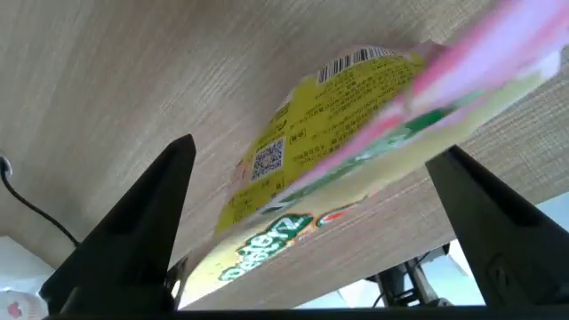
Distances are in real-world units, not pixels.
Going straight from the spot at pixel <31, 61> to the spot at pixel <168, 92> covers 158 mm.
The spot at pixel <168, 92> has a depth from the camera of 260 mm.
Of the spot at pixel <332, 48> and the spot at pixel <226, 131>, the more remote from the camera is the spot at pixel <226, 131>.
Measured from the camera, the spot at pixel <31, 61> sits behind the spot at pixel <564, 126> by 96 mm.
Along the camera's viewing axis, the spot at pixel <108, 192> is 341 mm out.
